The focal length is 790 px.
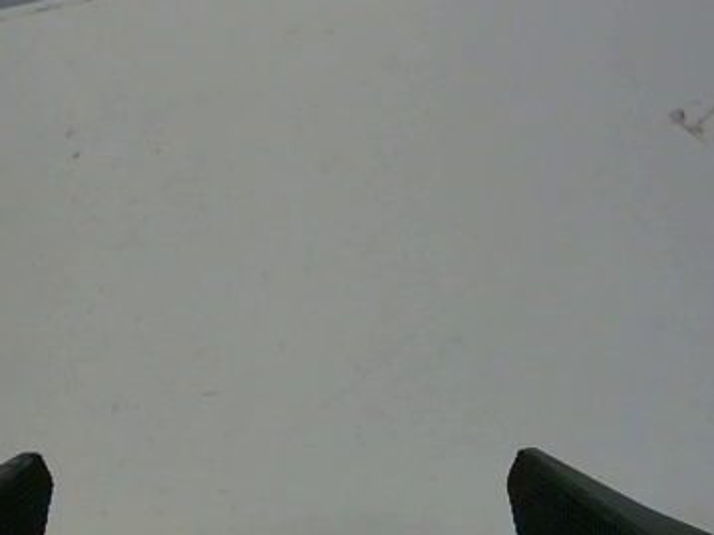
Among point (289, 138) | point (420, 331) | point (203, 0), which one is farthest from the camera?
point (203, 0)

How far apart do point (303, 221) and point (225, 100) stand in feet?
0.470

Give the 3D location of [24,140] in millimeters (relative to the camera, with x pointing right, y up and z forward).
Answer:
(-272, 104, 631)

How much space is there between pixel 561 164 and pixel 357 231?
13.6 centimetres

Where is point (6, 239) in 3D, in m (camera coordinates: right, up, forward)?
(-0.262, 0.021, 0.570)

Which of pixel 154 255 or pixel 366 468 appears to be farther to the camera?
pixel 154 255

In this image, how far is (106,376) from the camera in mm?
485

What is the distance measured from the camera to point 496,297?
472 mm

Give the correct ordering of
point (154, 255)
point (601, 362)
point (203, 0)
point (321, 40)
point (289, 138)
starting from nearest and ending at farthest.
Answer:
point (601, 362), point (154, 255), point (289, 138), point (321, 40), point (203, 0)

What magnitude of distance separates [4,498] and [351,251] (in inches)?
15.60

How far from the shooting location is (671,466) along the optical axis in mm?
398

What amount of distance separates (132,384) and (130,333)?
1.55 inches

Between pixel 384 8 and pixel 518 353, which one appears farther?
pixel 384 8

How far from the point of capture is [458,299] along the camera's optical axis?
0.476 m

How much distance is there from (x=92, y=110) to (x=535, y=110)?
345 millimetres

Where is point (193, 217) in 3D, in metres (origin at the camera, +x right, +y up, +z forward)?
(-0.115, 0.034, 0.549)

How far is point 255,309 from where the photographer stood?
496 millimetres

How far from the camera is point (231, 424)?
45.2 cm

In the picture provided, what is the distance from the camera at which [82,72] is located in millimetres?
664

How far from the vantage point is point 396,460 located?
0.422 meters

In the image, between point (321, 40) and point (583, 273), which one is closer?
point (583, 273)

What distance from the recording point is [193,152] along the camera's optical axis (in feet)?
1.924

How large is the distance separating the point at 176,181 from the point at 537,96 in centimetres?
25.9
